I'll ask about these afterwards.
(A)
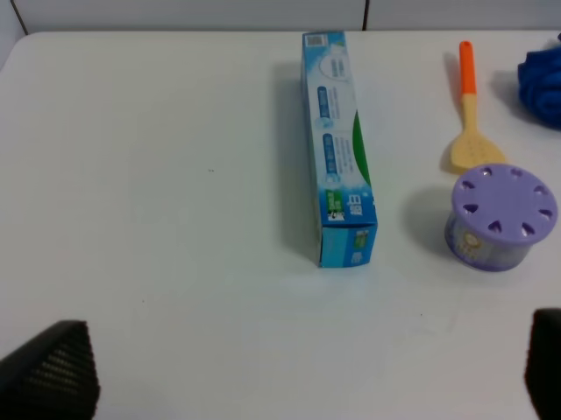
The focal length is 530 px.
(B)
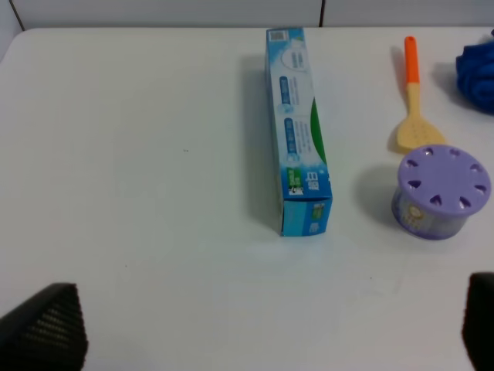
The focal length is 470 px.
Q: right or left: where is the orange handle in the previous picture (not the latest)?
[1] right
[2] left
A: 1
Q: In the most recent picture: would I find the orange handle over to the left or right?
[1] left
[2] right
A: 2
